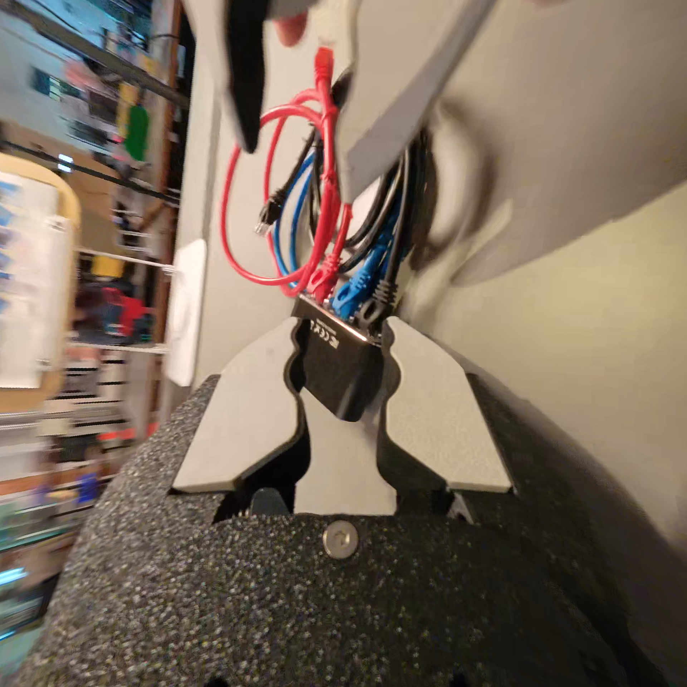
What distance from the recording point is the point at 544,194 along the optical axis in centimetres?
11.8

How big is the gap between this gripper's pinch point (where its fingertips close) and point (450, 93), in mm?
134

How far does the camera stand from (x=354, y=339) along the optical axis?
0.498ft

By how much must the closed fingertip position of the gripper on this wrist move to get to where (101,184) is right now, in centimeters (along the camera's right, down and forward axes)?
(-139.4, -91.0, 152.0)

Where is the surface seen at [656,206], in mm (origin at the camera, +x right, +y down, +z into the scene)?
(103, -45, 95)

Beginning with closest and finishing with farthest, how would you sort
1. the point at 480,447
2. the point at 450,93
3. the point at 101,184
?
the point at 480,447 → the point at 450,93 → the point at 101,184

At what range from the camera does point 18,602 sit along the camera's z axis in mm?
2902

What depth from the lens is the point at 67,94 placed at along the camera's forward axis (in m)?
3.431

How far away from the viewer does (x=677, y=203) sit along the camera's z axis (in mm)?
91

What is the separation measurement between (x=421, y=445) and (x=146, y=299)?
1.739 metres

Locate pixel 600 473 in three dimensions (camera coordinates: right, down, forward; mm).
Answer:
(90, 45, 101)

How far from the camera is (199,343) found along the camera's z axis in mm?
421

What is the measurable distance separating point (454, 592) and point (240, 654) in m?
0.031

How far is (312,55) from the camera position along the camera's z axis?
25.1 centimetres

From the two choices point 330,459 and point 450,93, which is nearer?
point 450,93

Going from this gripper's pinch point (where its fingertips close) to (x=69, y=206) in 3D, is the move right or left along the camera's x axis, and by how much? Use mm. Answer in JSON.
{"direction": "left", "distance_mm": 386}

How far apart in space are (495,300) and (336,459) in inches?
5.51

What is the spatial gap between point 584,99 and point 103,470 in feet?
15.336

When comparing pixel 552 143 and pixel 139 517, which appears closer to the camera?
pixel 139 517

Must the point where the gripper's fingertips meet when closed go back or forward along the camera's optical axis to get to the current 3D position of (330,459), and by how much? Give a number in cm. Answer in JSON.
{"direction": "forward", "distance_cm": 5.8}

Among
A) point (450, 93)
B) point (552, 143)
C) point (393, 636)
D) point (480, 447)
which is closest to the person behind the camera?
point (393, 636)

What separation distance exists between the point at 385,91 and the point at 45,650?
0.119 m

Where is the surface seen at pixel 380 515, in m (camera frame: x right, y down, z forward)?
(0.022, 0.100, 0.167)

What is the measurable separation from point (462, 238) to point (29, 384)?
57.3 cm

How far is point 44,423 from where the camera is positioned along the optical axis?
13.347ft

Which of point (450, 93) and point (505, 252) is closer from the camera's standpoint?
point (505, 252)

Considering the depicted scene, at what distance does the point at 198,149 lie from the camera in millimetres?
497
